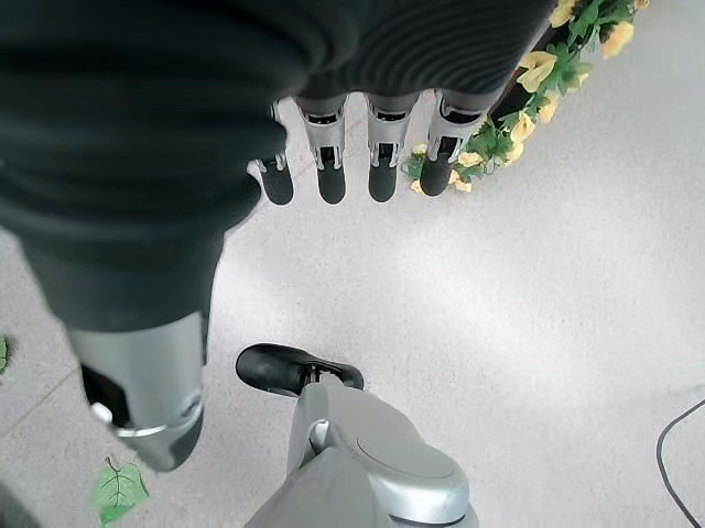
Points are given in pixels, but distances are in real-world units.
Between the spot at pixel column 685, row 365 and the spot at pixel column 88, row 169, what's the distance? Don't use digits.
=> Eighty-one centimetres.
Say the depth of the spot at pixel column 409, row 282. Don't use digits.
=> Fifty-seven centimetres.
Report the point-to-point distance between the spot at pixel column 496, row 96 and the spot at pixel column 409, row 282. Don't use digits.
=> Forty-seven centimetres.
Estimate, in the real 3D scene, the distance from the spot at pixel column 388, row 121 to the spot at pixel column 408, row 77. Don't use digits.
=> Six centimetres.
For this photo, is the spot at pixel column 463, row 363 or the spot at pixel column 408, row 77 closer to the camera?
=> The spot at pixel column 408, row 77.
